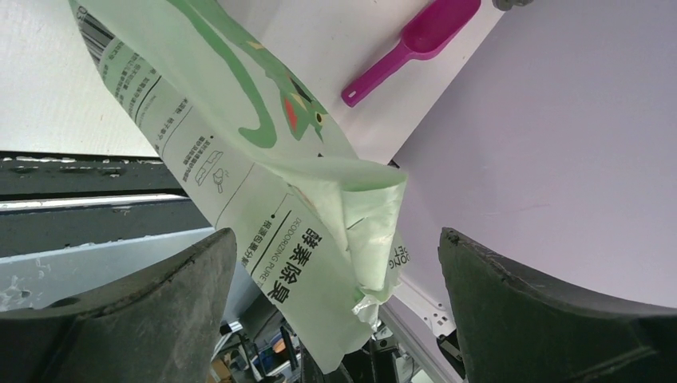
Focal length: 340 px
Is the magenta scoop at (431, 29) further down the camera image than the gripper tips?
No.

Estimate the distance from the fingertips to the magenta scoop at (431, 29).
It measures 423 mm.

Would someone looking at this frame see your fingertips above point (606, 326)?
Yes.

